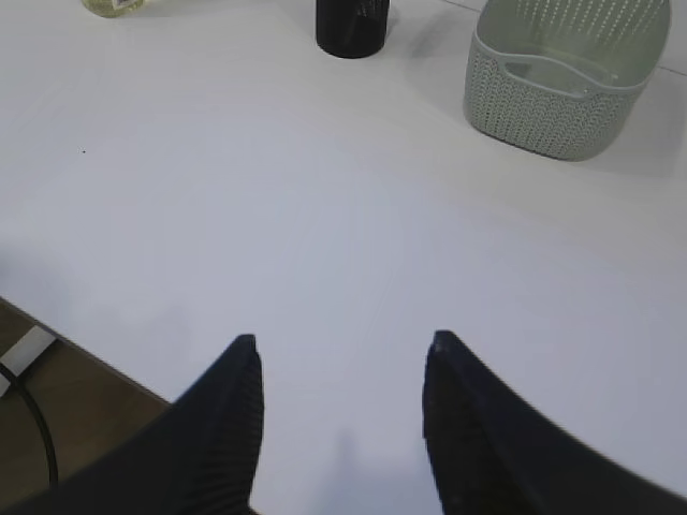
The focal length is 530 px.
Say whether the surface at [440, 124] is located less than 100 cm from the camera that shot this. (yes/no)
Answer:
yes
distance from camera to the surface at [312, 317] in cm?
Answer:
The distance from the camera to the surface at [312, 317] comes out to 37 cm.
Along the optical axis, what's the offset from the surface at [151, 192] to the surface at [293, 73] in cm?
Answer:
Seen from the camera, the surface at [293, 73] lies further off than the surface at [151, 192] by about 12 cm.
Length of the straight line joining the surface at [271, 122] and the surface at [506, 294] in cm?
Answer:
The distance of the surface at [271, 122] from the surface at [506, 294] is about 27 cm.
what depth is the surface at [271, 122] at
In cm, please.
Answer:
The surface at [271, 122] has a depth from the camera of 50 cm.
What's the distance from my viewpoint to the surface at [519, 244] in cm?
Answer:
In camera coordinates, the surface at [519, 244] has a depth of 42 cm.
